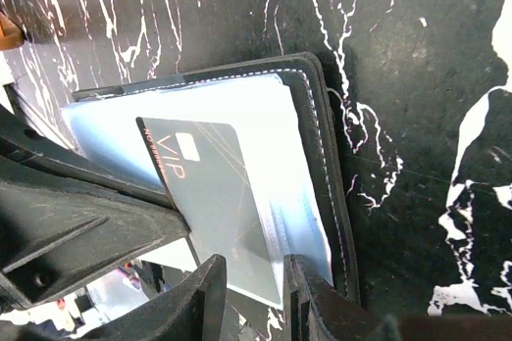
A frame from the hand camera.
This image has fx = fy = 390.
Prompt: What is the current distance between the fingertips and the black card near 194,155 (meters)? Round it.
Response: 0.05

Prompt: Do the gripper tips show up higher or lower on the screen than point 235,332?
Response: higher

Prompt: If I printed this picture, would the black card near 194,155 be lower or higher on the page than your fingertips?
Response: higher

